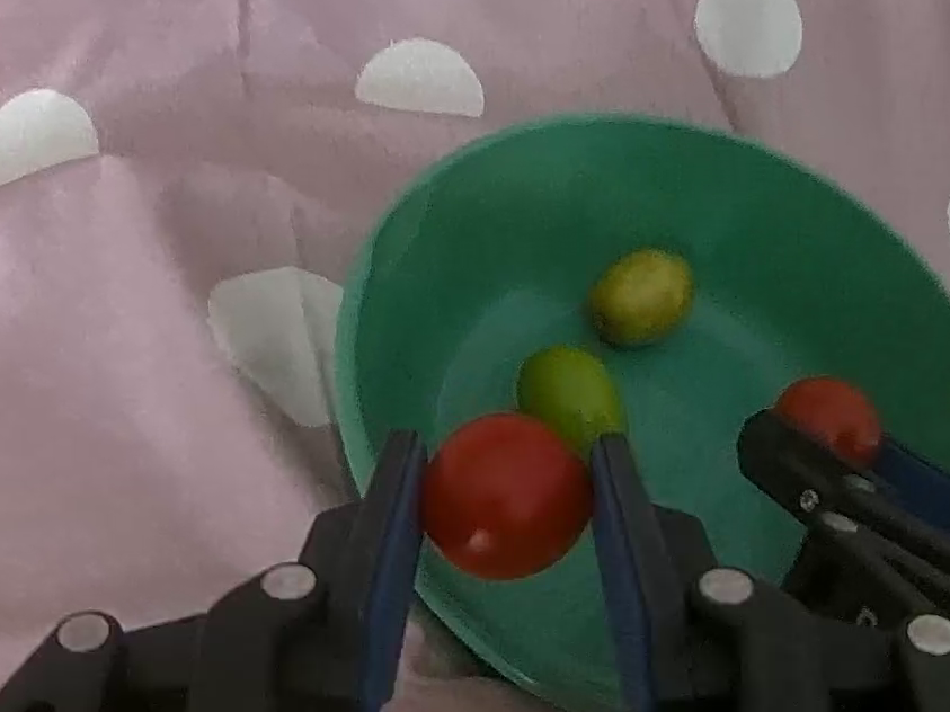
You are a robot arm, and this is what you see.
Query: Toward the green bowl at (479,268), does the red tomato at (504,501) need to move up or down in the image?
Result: Up.
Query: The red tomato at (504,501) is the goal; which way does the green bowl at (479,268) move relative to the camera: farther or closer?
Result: Closer.
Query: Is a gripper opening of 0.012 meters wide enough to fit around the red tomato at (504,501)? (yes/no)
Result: No.
